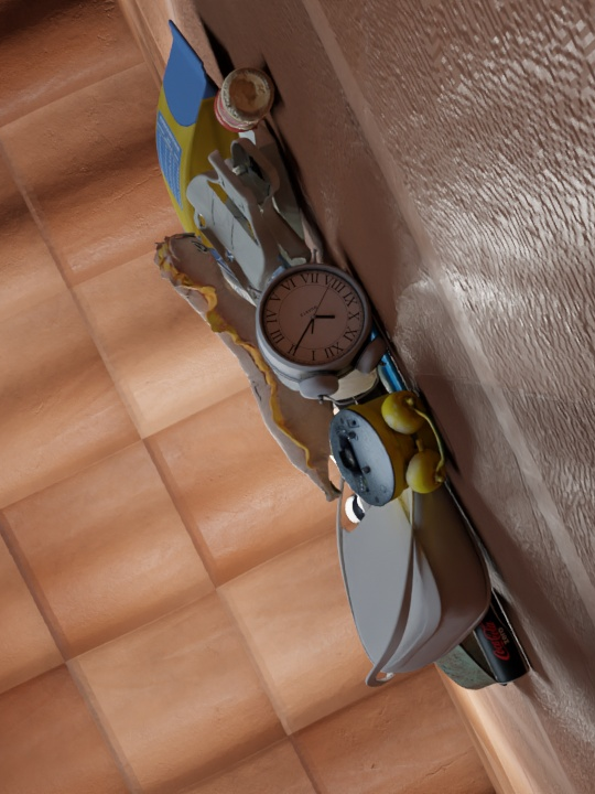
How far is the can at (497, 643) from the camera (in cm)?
89.6
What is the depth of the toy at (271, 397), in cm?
95.3
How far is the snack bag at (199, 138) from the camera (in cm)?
105.2
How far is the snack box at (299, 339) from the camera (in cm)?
125.3
